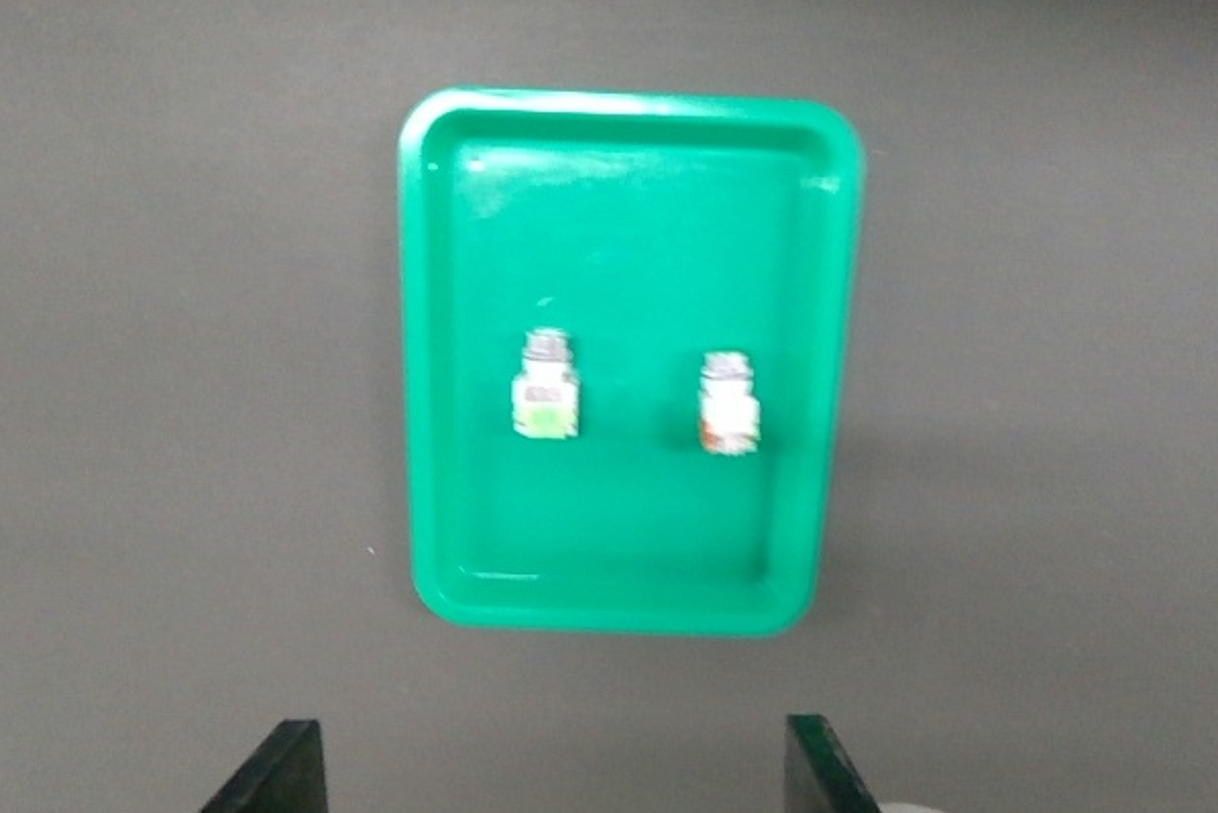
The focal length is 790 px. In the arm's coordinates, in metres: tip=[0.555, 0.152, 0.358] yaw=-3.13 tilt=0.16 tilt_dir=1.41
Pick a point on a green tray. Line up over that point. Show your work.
Green tray: pixel (459, 280)
Spot straight below the gripper: (605, 427)
Offset right in the picture ≈ -0.089 m
Offset up in the picture ≈ 0.096 m
Picture right, in the arm's axes = (cos(yaw), sin(yaw)) = (cos(-3.13), sin(-3.13)) = (-1.000, -0.012)
Picture up, in the arm's axes = (-sin(yaw), cos(yaw)) = (0.012, -1.000)
Move = offset right · picture right + offset up · picture up = -0.089 · (-1.000, -0.012) + 0.096 · (0.012, -1.000) = (0.090, -0.095) m
Target = tip + move = (0.555, 0.152) + (0.090, -0.095) = (0.645, 0.057) m
Distance to move = √(0.090² + (-0.095)²) = 0.131 m
Already lined up (within 0.02 m)? 0.131 ≥ 0.02, so no
